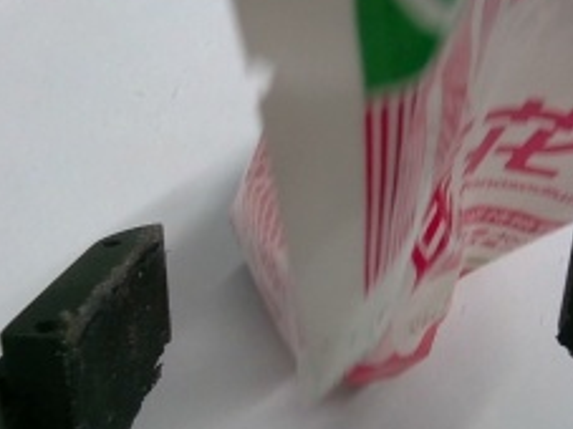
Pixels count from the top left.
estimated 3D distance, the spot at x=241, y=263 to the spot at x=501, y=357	9.6 centimetres
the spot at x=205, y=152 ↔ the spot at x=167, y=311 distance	12.7 centimetres
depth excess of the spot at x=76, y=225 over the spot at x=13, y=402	13.0 centimetres
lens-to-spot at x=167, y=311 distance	10.4 centimetres
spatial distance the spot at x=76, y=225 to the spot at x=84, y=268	12.3 centimetres
